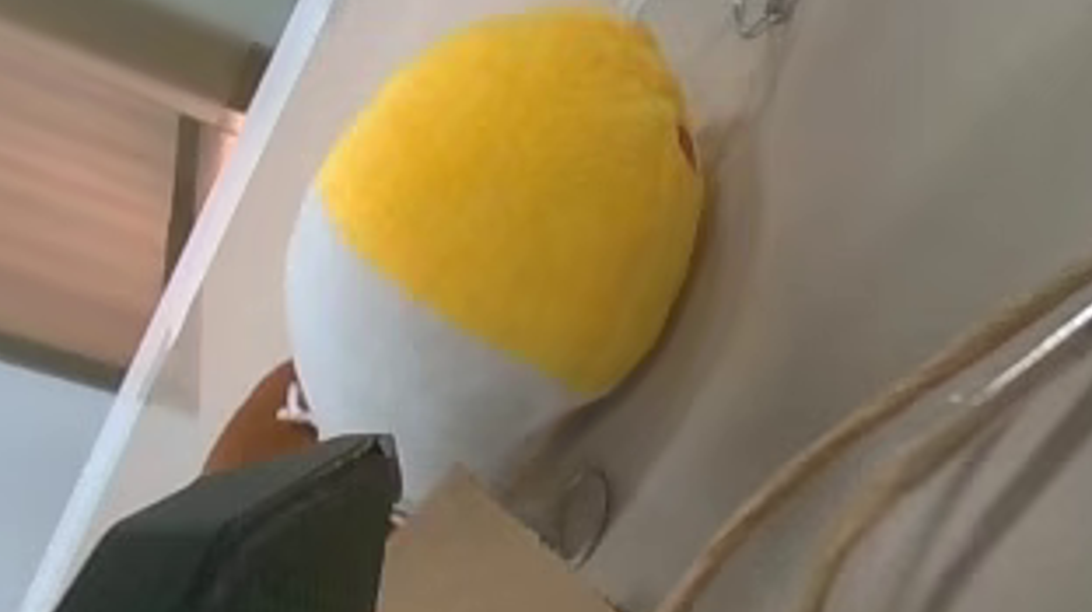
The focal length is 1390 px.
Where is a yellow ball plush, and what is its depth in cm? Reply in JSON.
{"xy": [495, 229], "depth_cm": 23.0}
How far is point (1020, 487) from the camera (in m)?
0.162
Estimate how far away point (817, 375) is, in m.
0.207
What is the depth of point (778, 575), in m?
0.196
